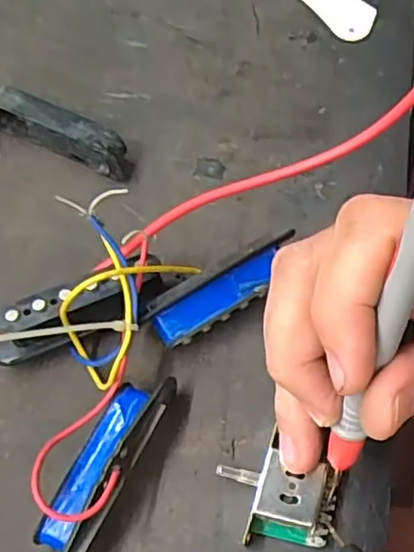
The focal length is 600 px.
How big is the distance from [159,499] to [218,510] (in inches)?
0.90

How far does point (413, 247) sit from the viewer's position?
0.150 metres

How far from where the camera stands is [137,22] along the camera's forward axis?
364 mm

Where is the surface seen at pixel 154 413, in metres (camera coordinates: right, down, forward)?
(-0.019, 0.053, 0.231)

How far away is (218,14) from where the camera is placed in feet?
1.189

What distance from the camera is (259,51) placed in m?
0.346

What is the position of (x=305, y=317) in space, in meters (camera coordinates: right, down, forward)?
(0.030, 0.013, 0.179)

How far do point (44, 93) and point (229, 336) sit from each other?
6.70 inches

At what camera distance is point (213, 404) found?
24.7cm

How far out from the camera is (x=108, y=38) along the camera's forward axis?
1.176 ft

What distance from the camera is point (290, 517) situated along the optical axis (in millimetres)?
206

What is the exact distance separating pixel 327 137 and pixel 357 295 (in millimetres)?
169

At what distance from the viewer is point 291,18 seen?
354 mm

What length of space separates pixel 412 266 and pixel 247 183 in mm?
90

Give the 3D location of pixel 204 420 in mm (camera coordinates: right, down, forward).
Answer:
(0, 59, 243)

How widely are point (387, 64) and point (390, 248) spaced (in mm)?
211

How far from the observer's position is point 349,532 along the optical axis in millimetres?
214

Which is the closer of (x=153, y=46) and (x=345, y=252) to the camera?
(x=345, y=252)

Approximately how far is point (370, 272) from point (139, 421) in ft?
0.364

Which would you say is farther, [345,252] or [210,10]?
[210,10]
